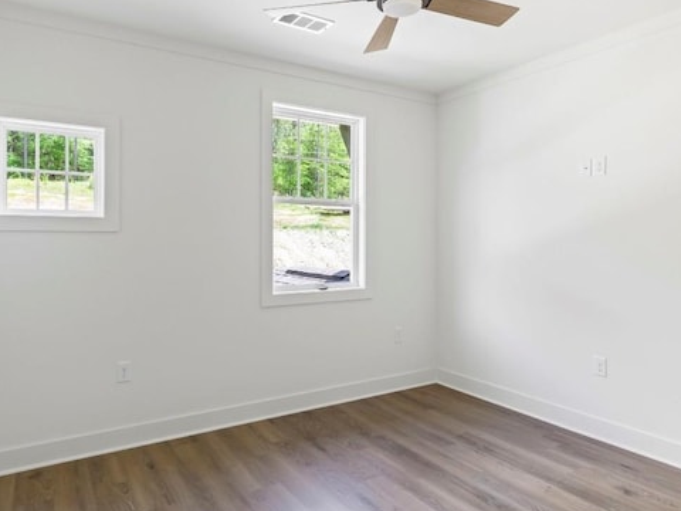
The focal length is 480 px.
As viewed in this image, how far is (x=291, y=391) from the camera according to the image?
12.0ft

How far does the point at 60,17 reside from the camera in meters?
2.71

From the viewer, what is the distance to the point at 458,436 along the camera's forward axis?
3.24 m

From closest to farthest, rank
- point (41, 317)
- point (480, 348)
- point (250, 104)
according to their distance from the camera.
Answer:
point (41, 317) → point (250, 104) → point (480, 348)

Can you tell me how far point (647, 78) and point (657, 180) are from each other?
63 centimetres

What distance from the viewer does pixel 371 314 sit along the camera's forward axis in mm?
4086

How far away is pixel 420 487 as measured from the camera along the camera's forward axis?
2.57 metres

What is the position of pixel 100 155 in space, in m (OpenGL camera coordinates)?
(-1.50, 0.62, -2.91)

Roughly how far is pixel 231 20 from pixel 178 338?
2048 millimetres

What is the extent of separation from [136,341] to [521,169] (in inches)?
119

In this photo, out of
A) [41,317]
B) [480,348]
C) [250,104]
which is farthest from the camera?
[480,348]

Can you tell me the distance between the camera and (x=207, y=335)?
3.28m

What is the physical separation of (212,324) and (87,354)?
784 millimetres

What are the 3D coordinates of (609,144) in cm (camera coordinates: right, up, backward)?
(173, 72, -312)

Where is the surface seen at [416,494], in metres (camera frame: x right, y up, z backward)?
(0.39, -1.22, -2.50)

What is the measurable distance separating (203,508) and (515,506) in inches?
59.9

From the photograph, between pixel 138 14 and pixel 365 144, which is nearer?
pixel 138 14

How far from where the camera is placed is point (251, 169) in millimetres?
3438

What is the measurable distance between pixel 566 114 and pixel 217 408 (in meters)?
3.18

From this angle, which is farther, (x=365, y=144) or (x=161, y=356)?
(x=365, y=144)

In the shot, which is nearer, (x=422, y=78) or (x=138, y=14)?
(x=138, y=14)

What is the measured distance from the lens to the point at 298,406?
3665mm

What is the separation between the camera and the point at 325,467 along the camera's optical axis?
9.10 ft
